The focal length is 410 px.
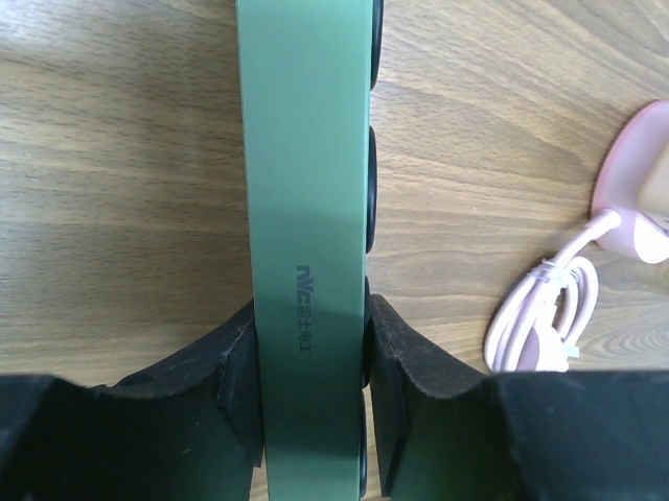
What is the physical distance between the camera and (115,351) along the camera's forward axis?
14.2cm

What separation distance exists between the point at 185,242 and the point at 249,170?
0.060 metres

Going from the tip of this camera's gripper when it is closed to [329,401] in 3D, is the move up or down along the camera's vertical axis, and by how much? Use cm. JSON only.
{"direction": "down", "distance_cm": 2.4}

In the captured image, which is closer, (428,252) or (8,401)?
(8,401)

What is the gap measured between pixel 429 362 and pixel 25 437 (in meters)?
0.067

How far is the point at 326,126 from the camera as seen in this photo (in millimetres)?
89

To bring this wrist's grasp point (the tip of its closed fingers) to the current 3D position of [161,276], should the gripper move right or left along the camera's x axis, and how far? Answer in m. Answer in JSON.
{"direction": "left", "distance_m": 0.055}

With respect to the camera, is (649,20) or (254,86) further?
(649,20)

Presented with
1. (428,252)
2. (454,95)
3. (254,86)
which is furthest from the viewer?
(428,252)

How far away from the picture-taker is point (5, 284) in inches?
4.68

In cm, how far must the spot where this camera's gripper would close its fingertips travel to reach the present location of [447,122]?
9.7

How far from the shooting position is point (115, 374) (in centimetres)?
14.5

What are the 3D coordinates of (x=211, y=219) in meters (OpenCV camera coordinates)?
(-0.044, -0.013, 0.142)

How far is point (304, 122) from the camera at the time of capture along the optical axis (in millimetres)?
88

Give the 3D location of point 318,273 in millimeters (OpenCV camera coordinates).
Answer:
(-5, 4, 101)

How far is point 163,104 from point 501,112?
149 mm

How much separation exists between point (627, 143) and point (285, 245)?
0.778ft

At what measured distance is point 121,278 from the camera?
0.441ft

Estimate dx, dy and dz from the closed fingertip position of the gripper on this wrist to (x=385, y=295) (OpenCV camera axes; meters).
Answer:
(0.029, 0.003, 0.048)

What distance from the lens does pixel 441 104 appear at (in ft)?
0.569

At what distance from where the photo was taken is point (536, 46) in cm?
18.8

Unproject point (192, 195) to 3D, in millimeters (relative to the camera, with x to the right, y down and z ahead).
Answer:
(-48, -20, 136)

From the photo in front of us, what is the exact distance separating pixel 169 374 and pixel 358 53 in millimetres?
74

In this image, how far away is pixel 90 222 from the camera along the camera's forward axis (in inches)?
4.89

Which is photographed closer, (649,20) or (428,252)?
(428,252)

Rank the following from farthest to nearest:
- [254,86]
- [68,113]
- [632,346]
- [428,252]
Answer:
[632,346] → [428,252] → [68,113] → [254,86]
